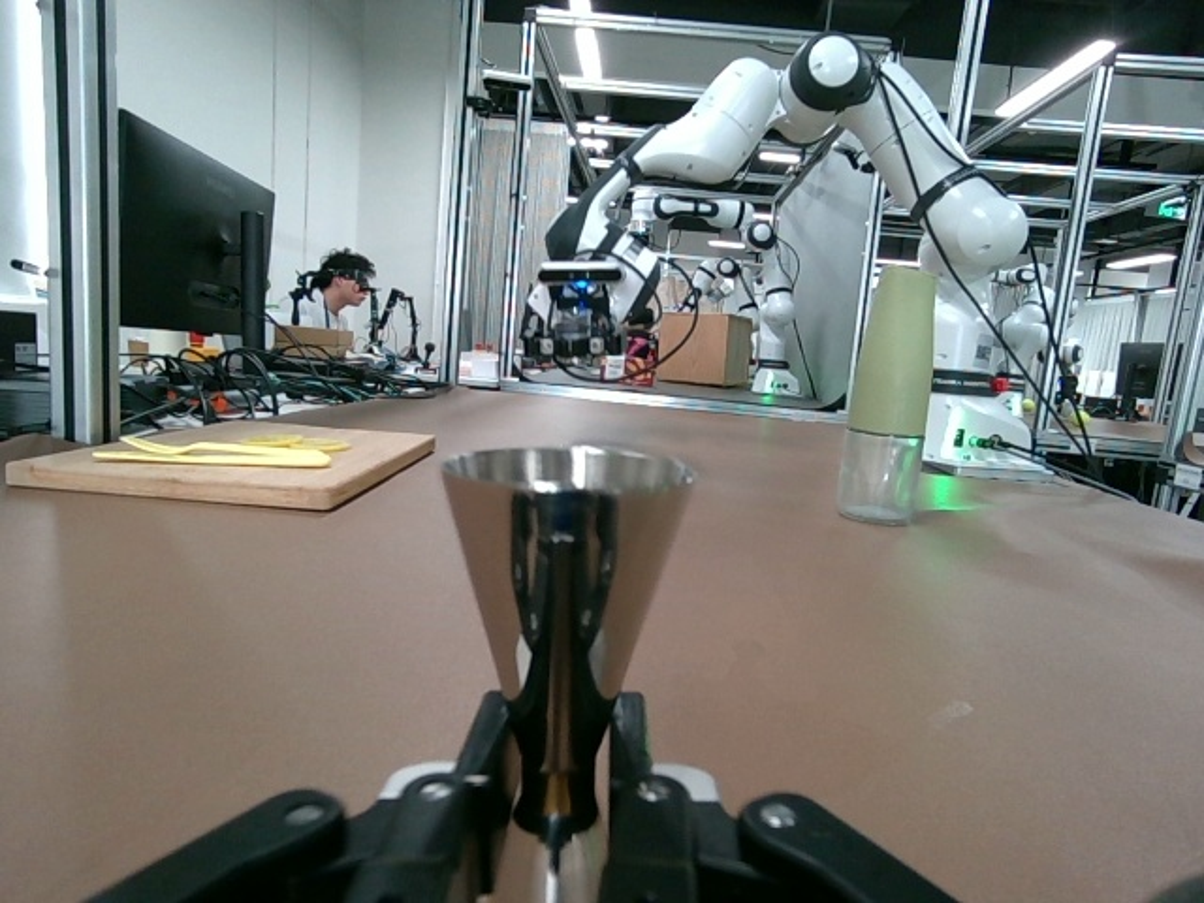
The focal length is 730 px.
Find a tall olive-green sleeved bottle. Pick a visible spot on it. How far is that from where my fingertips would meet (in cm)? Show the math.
Where the fingertips would meet: pixel (562, 735), depth ≈ 16.4 cm
Tall olive-green sleeved bottle: pixel (892, 380), depth ≈ 66.0 cm
Ahead = object depth - fingertip depth = 66.0 - 16.4 = 49.6 cm
Right of the fingertips ≈ 26.8 cm
Down from the fingertips ≈ -13.4 cm
Distance = sqrt(ahead^2 + right^2 + down^2) = sqrt(49.6^2 + 26.8^2 + (-13.4)^2) = 57.9 cm
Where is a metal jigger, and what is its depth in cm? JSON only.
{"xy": [567, 527], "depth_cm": 11.6}
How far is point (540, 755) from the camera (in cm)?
13.1
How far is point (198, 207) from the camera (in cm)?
127.4
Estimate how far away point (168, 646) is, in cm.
29.8
